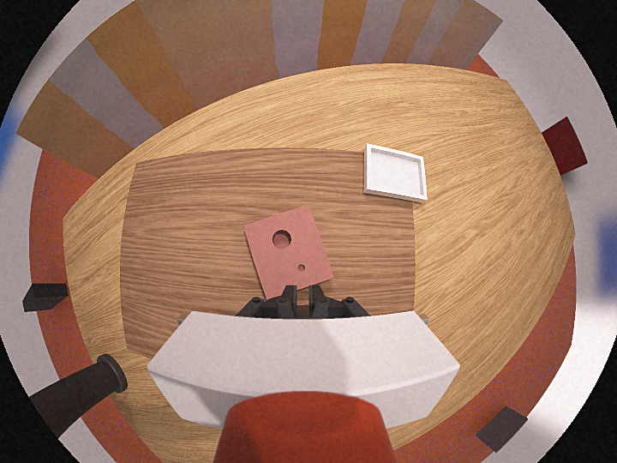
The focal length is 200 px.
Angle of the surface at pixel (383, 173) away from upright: 90 deg
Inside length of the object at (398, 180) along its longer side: 9 centimeters
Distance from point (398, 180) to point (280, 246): 20 centimeters
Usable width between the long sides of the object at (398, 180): 6 centimeters
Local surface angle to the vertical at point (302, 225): 90 deg
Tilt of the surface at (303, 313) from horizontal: 89 deg
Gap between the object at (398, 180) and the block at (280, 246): 8 centimeters
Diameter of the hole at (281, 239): 2 centimeters
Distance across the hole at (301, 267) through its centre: 1 centimeter
